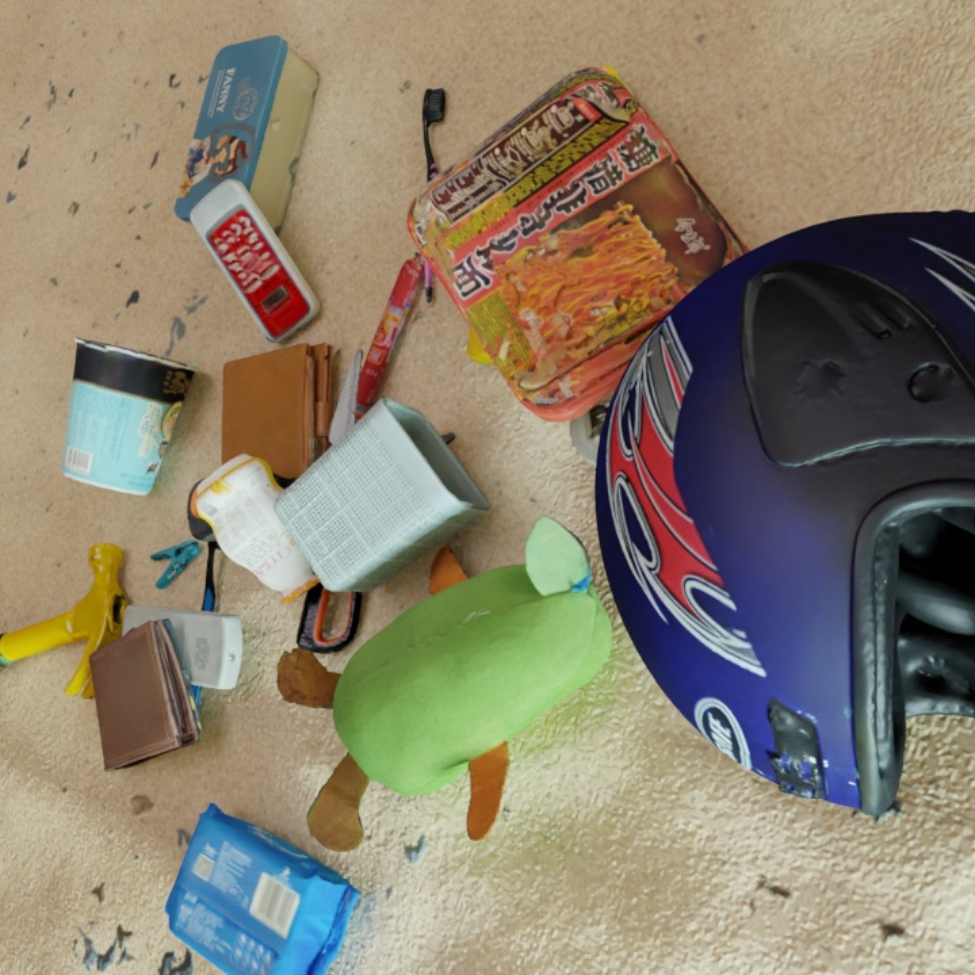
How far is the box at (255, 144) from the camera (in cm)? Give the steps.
Edges: (235, 43), (187, 221)
Actual size ≈ 16.2 cm
Apparent size = sqrt((235 - 187)^2 + (221 - 43)^2) = 184 px
Focal length ≈ 1240 px
Depth = focal length * actual size / apparent size = 1240 * 16.2 / 184 = 109.2 cm
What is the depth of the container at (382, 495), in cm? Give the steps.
Edges: (299, 550), (447, 444)
Actual size ≈ 12.5 cm
Apparent size = sqrt((447 - 299)^2 + (550 - 444)^2) = 182 px
Depth = focal length * actual size / apparent size = 1240 * 12.5 / 182 = 85.2 cm
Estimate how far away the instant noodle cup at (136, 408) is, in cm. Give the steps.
Edges: (137, 351), (103, 489)
Actual size ≈ 12.3 cm
Apparent size = sqrt((137 - 103)^2 + (489 - 351)^2) = 142 px
Depth = focal length * actual size / apparent size = 1240 * 12.3 / 142 = 107.4 cm
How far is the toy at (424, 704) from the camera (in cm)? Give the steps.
Edges: (286, 698), (602, 603)
Actual size ≈ 21.2 cm
Apparent size = sqrt((602 - 286)^2 + (698 - 603)^2) = 330 px
Depth = focal length * actual size / apparent size = 1240 * 21.2 / 330 = 79.7 cm
